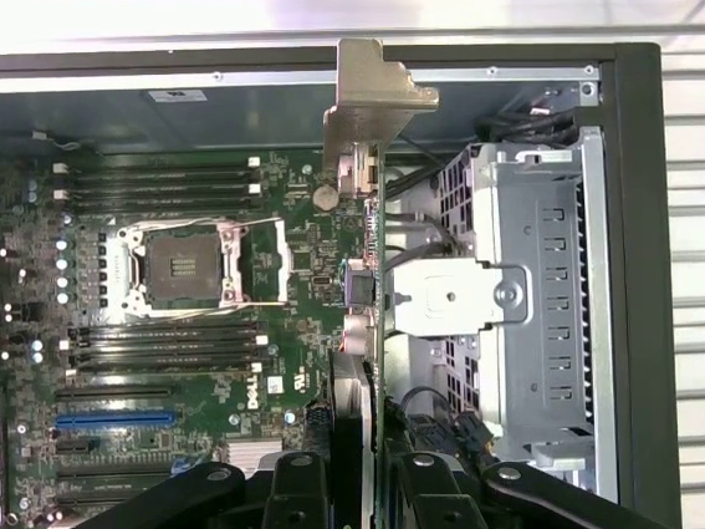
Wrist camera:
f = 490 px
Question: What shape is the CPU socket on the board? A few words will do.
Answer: Roughly square

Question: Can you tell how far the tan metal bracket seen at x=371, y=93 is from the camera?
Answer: 4.8 in

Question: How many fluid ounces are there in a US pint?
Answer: There are 16 US fluid ounces in a US pint.

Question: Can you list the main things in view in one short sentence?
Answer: There's an open computer case with a green motherboard, a CPU socket, memory slots, a blue slot, cables, a gray metal cage, and a black gripper with a card.

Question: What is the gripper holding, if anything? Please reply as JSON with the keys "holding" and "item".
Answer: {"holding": true, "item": "an expansion card with a metal end bracket, seen edge-on"}

